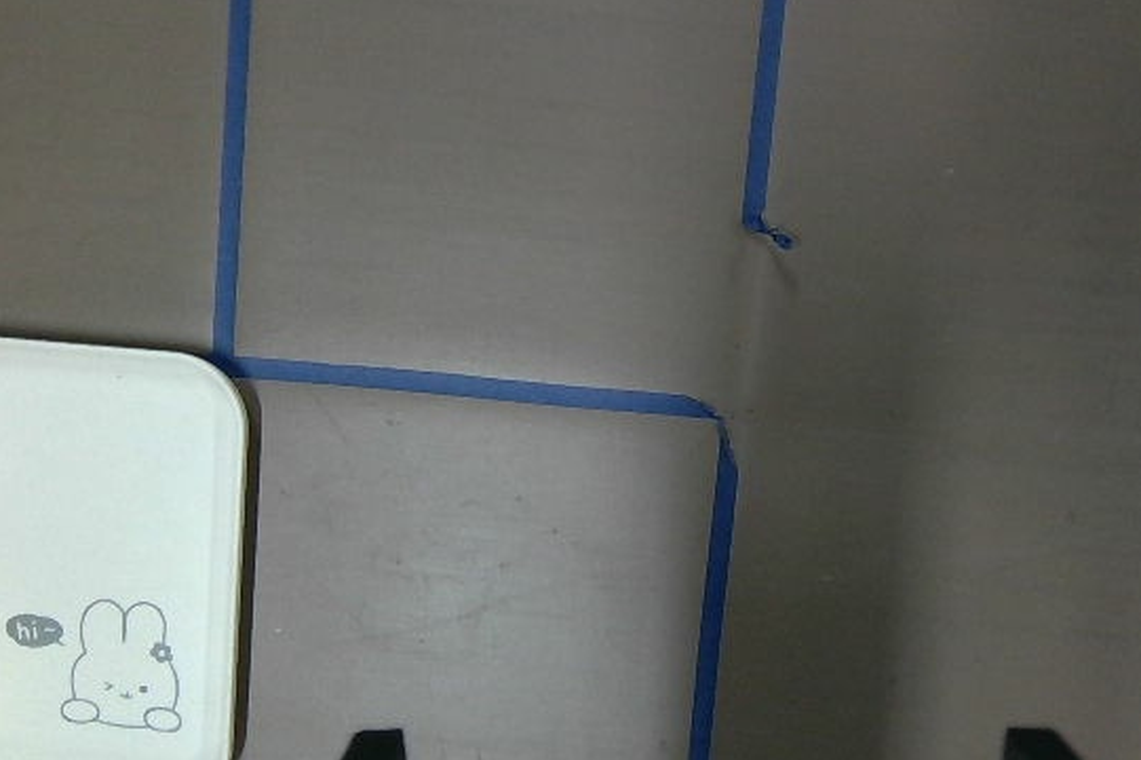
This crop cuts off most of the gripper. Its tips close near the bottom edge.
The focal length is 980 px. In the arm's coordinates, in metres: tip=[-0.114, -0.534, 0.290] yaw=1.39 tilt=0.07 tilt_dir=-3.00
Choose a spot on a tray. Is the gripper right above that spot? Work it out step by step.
Tray: at (100, 454)
Going straight down, the gripper lands at: (685, 491)
Gap right in the picture ≈ -0.279 m
Gap up in the picture ≈ 0.023 m
Picture right, in the arm's axes = (cos(yaw), sin(yaw)) = (cos(1.39), sin(1.39)) = (0.180, 0.984)
Picture up, in the arm's axes = (-sin(yaw), cos(yaw)) = (-0.984, 0.180)
Move = gap right * picture right + gap up * picture up = -0.279 * (0.180, 0.984) + 0.023 * (-0.984, 0.180) = (-0.073, -0.270) m
Target = tip + move = (-0.114, -0.534) + (-0.073, -0.270) = (-0.187, -0.804) m
Length of the move = sqrt((-0.073)^2 + (-0.270)^2) = 0.280 m
Lined up (within 0.02 m)? 0.280 >= 0.02, so no
